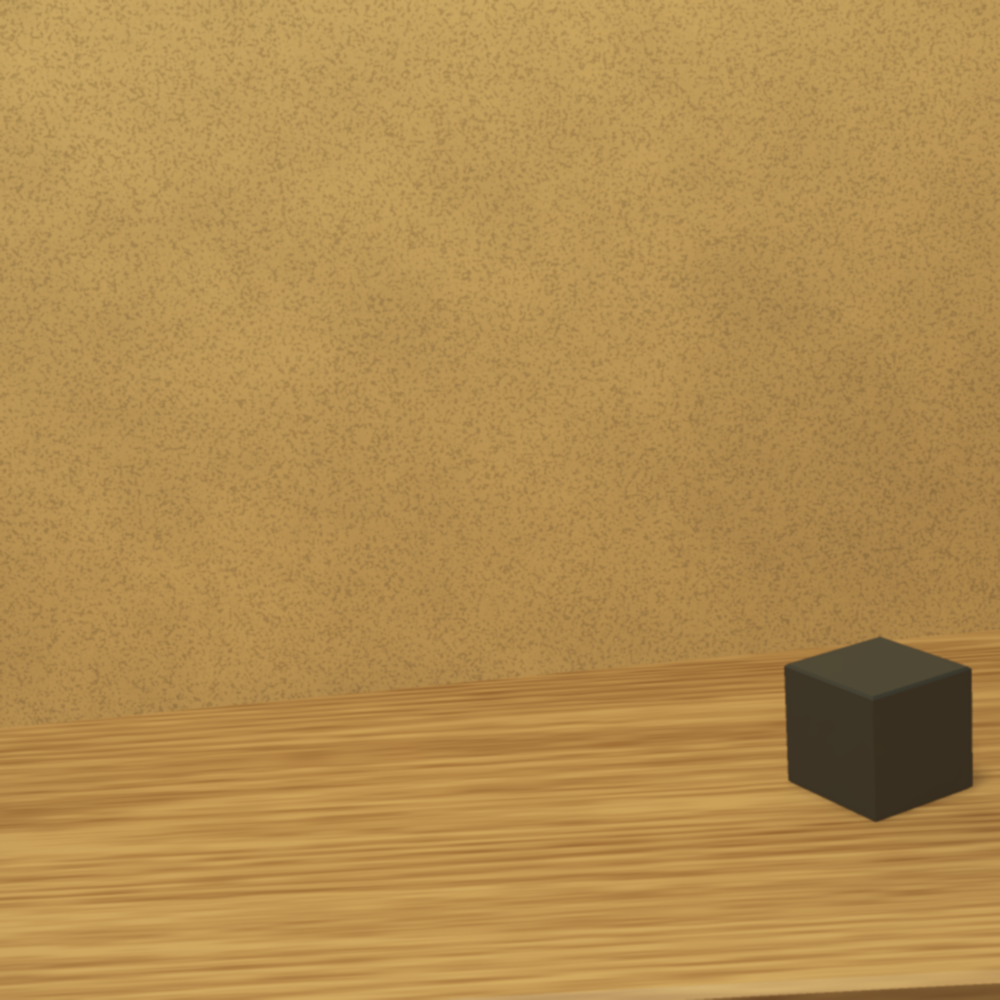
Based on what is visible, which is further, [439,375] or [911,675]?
[439,375]

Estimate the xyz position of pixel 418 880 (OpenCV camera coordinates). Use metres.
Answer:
(-0.020, 0.091, 0.413)

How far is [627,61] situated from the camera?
506 millimetres

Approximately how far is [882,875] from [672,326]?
193 millimetres

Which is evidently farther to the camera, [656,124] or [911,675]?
[656,124]

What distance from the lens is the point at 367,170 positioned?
507 mm

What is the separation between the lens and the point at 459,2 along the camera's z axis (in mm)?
498

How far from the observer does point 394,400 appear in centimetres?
52.3

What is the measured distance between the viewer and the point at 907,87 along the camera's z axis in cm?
51.5

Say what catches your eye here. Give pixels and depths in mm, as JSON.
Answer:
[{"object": "block", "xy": [879, 727], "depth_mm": 419}]

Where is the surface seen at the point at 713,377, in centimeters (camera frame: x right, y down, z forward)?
(6.6, -3.8, 53.0)

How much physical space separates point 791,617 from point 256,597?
170 mm

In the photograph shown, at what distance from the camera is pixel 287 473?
526 mm

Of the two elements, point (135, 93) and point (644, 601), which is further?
point (644, 601)

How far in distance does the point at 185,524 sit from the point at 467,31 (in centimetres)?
17.0

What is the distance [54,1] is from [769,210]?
218 millimetres

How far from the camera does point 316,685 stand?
0.542m

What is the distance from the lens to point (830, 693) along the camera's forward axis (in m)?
0.430
